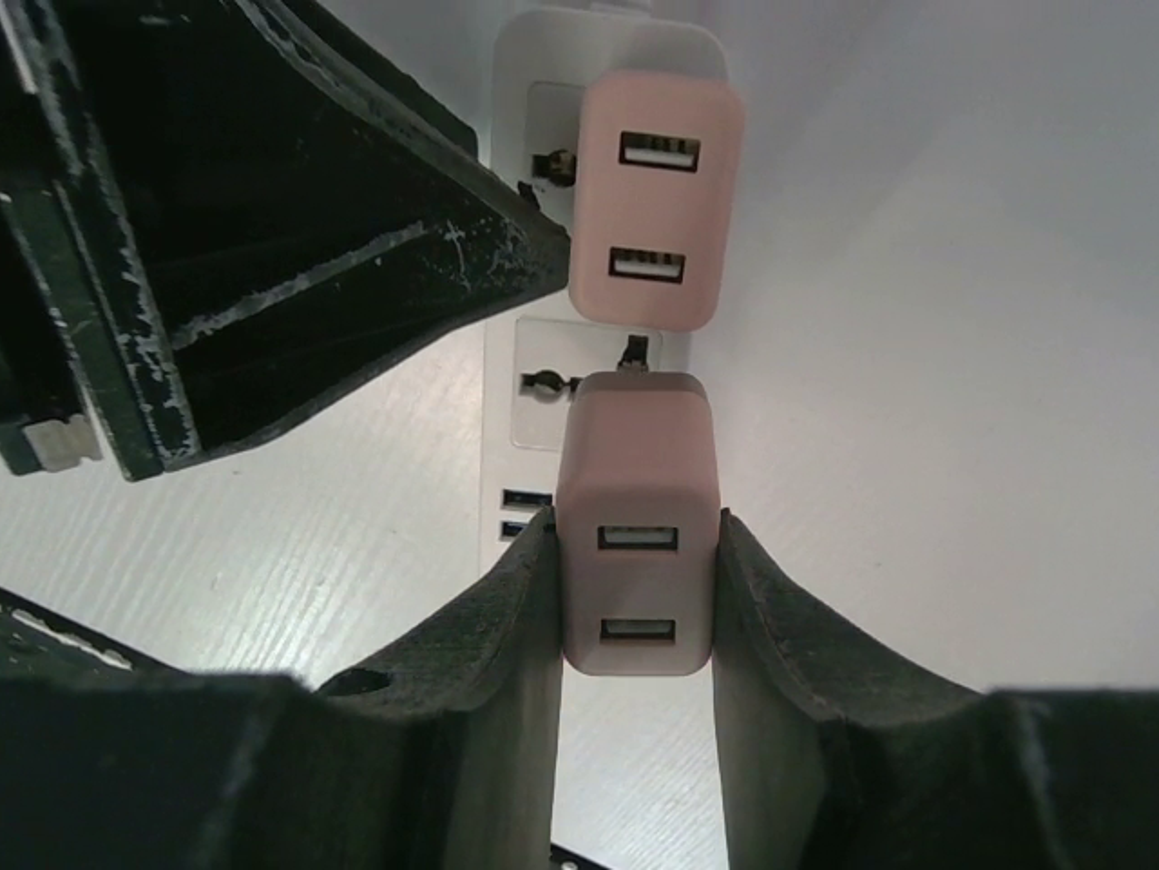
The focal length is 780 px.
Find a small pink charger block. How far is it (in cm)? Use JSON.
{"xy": [640, 492], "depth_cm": 11.9}
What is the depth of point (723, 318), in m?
0.21
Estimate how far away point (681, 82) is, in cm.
11.9
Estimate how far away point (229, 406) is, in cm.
11.9
